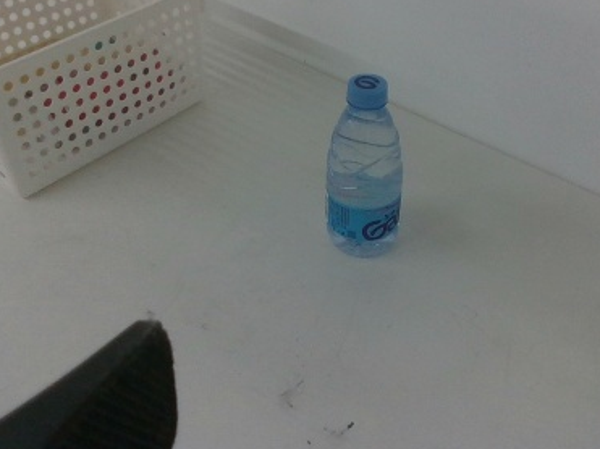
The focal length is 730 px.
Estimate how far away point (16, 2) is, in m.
0.763
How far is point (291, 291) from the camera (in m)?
0.608
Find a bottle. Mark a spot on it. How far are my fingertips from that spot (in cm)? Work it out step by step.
Where the fingertips would meet: pixel (392, 382), depth ~ 11.9 cm
Bottle: pixel (364, 155), depth ~ 57.5 cm
Forward = object depth - fingertip depth = 57.5 - 11.9 = 45.6 cm
Right of the fingertips ~ 0.6 cm
Down from the fingertips ~ -5.6 cm
Total distance = sqrt(forward**2 + right**2 + down**2) = sqrt(45.6**2 + 0.6**2 + (-5.6)**2) = 45.9 cm
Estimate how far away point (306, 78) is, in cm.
87.9
